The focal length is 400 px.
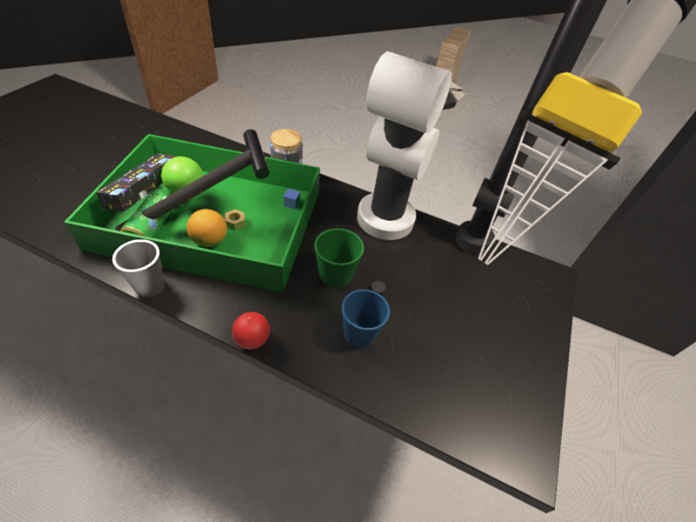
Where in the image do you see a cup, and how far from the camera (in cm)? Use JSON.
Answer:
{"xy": [364, 316], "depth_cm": 72.2}

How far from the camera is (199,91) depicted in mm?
2498

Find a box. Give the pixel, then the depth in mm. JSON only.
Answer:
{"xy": [133, 184], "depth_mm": 765}

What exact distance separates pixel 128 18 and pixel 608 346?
2530mm

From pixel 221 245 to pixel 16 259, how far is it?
1.241 m

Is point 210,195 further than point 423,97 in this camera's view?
Yes

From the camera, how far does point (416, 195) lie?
204.9 centimetres

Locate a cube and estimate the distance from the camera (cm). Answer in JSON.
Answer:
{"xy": [291, 198], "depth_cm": 89.1}

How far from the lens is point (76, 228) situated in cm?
72.8

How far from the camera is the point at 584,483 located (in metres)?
1.222

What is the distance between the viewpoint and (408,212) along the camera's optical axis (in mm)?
894

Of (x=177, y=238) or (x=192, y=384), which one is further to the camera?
(x=192, y=384)

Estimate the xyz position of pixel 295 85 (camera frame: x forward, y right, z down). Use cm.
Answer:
(267.6, -34.8, -116.0)

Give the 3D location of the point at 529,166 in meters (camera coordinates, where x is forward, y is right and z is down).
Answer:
(2.328, 1.044, -0.543)

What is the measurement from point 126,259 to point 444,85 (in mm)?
600

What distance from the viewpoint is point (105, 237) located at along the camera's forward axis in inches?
28.80

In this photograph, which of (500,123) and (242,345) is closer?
(242,345)

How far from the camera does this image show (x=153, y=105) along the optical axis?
87.20 inches

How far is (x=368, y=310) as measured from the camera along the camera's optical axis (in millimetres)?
709

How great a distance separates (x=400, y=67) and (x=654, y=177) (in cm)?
99.6
